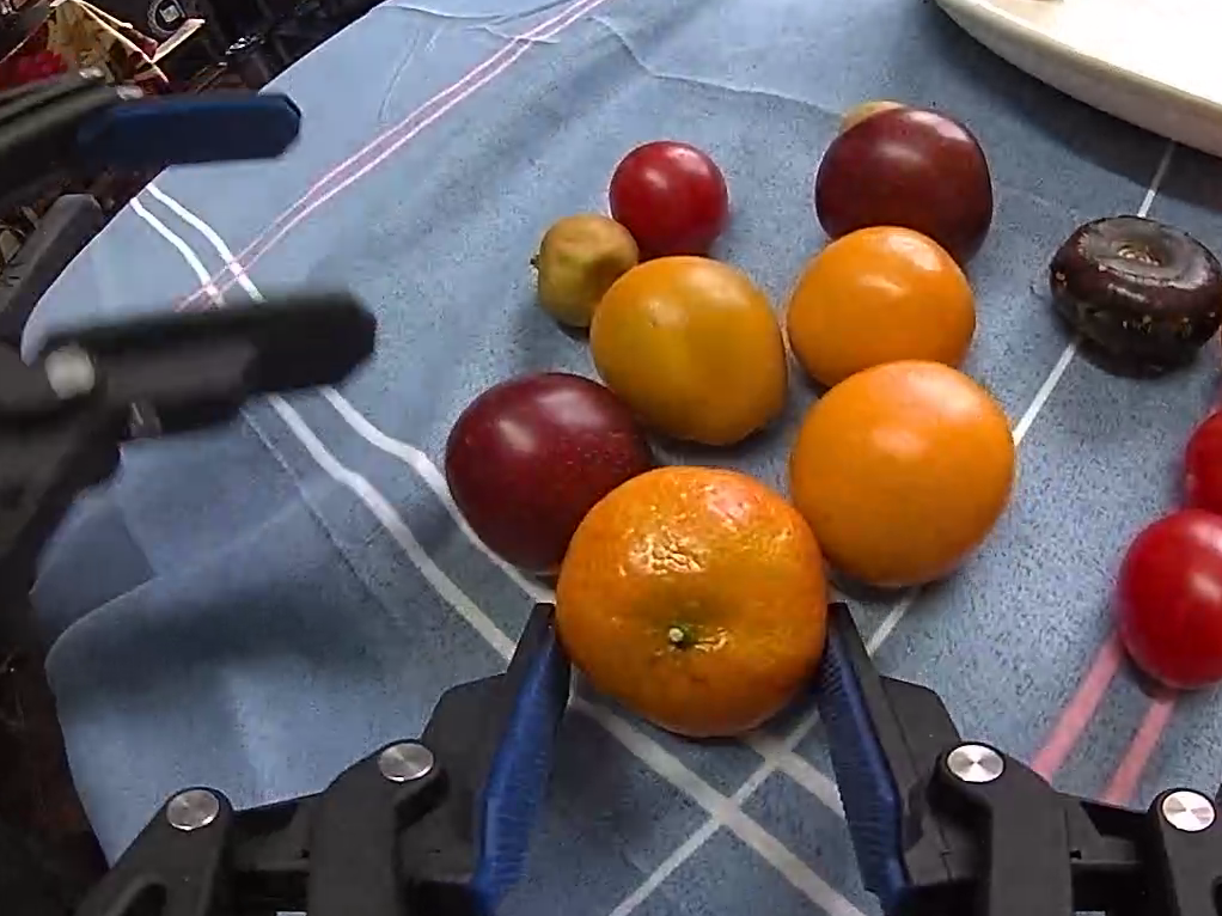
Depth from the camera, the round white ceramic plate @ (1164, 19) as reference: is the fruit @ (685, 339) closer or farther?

Closer

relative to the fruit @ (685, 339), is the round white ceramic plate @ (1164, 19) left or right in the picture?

Right

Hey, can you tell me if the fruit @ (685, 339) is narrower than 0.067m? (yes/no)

Yes

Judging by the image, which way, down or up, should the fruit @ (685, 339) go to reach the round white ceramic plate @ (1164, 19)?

Up

